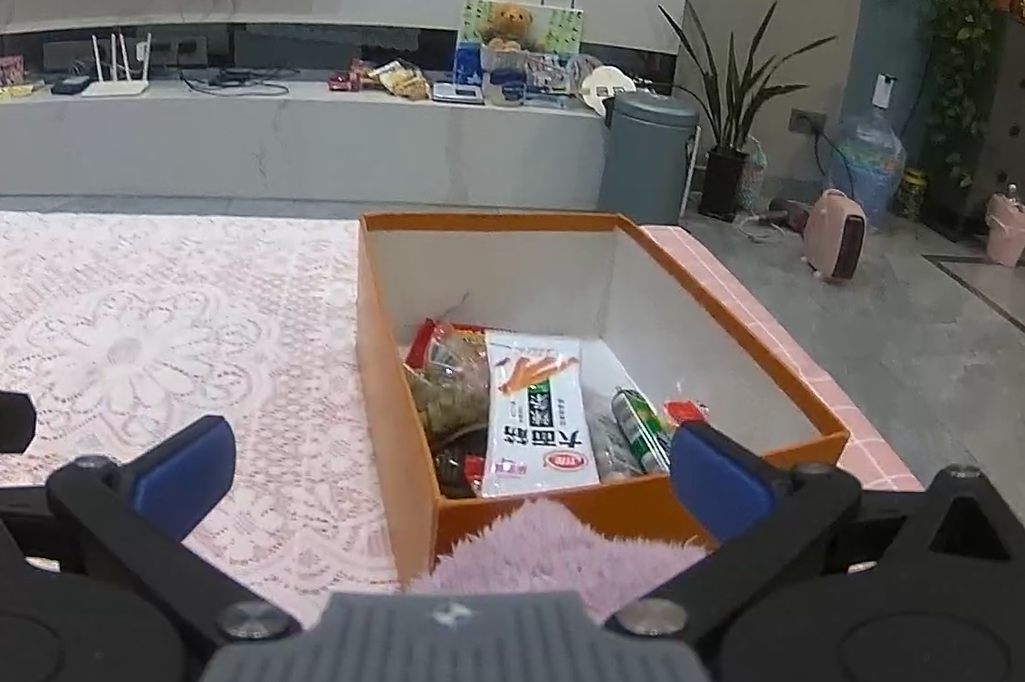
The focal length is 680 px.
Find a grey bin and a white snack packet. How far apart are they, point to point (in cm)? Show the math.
Grey bin: at (648, 144), depth ≈ 174.3 cm
White snack packet: at (538, 446), depth ≈ 35.9 cm
Difference in the image plane ≈ 62.7 cm
Depth difference = 174.3 - 35.9 = 138.4 cm
Total distance = √(difference in the image plane² + depth difference²) = √(62.7² + 138.4²) = 151.9 cm
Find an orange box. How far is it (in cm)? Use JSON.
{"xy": [573, 275], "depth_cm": 55.4}
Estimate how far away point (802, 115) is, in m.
2.23
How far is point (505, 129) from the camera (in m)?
1.90
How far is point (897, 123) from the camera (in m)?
2.22
